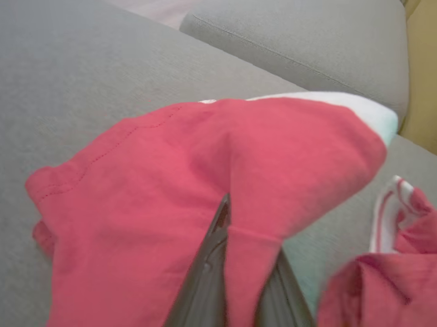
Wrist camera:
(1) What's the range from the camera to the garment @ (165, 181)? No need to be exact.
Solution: approx. 12 centimetres
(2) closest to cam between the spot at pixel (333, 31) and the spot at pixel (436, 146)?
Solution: the spot at pixel (436, 146)
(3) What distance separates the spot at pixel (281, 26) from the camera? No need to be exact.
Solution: approx. 51 centimetres
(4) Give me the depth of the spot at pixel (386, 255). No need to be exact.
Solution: approx. 12 centimetres
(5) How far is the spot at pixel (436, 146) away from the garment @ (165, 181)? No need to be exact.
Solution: approx. 50 centimetres
